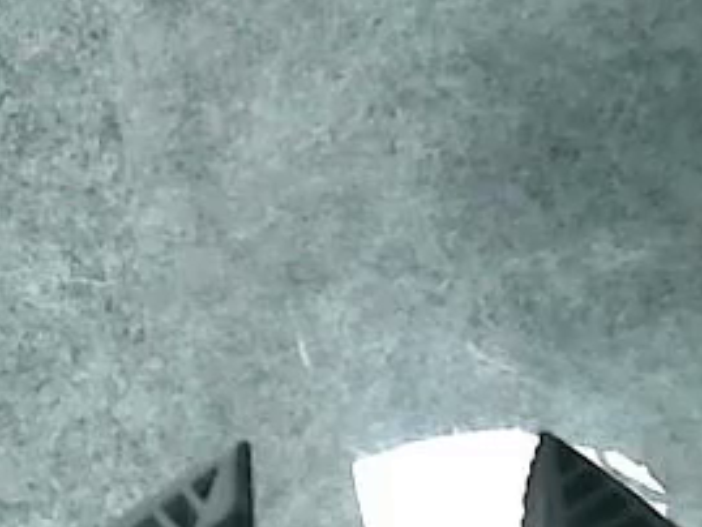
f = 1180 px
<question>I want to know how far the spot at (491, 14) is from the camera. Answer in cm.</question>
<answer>around 16.2 cm</answer>
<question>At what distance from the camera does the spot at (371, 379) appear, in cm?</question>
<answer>around 17.4 cm</answer>
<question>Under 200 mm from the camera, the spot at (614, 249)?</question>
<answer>yep</answer>
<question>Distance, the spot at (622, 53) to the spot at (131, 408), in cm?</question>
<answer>around 9.3 cm</answer>
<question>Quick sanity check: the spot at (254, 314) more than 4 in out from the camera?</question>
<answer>yep</answer>
